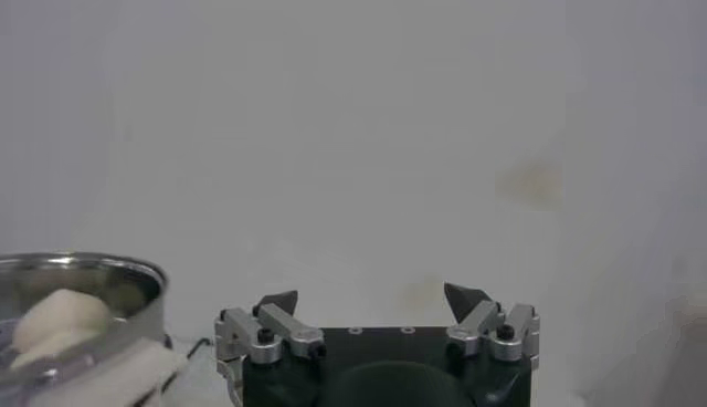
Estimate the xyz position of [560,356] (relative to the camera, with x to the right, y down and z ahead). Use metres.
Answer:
(0.317, 0.226, 0.559)

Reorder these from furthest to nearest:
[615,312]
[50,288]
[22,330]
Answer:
1. [615,312]
2. [50,288]
3. [22,330]

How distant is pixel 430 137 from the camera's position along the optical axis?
0.545 m

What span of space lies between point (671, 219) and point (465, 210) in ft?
0.935

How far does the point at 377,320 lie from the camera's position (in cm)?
59.7

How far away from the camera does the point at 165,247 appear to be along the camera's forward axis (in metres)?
0.635

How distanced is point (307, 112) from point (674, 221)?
556 mm

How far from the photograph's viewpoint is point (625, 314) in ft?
1.762

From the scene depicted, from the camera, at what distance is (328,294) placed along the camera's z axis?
60.4 centimetres

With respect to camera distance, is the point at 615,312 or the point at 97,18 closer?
the point at 615,312

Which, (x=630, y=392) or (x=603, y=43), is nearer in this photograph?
(x=603, y=43)

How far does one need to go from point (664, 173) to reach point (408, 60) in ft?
1.296

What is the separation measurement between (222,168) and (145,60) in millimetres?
217

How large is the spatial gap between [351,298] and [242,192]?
0.818 ft

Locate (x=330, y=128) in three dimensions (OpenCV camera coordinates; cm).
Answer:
(-3.9, -12.6, 56.4)

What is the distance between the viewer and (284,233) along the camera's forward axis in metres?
0.600

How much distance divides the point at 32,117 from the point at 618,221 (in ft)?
3.192

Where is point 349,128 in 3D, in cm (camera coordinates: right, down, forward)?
(-1.0, -12.5, 56.0)

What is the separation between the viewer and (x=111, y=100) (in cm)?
61.0

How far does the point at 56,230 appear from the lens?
66.1 centimetres

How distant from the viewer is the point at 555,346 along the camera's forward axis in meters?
0.559

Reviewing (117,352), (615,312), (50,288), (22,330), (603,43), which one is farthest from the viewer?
(615,312)
